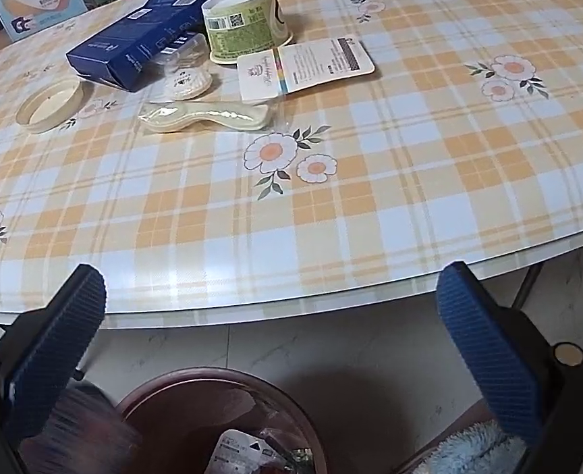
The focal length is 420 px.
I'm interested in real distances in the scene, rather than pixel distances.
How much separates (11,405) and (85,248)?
0.741 ft

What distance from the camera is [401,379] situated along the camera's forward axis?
649mm

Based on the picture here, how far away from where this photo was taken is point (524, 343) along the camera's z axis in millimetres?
77

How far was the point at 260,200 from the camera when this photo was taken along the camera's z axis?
10.41 inches

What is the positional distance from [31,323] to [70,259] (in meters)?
0.209

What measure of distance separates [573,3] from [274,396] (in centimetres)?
53.5

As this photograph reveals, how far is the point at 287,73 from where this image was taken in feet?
1.042

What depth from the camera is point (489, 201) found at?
0.228 metres

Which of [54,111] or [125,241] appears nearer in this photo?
[125,241]

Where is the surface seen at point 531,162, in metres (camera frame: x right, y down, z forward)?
(0.155, -0.041, 0.234)

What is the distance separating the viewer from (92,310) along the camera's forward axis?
10.3 cm

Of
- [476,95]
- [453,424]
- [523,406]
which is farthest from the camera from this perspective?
[453,424]

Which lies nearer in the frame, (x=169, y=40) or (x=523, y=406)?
(x=523, y=406)

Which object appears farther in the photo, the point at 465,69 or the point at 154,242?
the point at 465,69

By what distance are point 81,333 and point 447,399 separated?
645mm

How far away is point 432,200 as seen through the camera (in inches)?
9.31

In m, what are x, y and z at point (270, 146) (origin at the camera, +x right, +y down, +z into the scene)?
(-0.015, -0.064, 0.292)

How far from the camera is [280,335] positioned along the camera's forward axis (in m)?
0.740

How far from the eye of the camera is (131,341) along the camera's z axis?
780mm

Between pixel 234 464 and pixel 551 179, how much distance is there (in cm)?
56.2

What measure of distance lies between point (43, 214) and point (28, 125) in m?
0.154

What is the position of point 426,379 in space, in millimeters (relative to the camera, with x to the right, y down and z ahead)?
(220, 243, 639)

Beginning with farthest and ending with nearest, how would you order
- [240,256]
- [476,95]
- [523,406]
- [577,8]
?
[577,8]
[476,95]
[240,256]
[523,406]
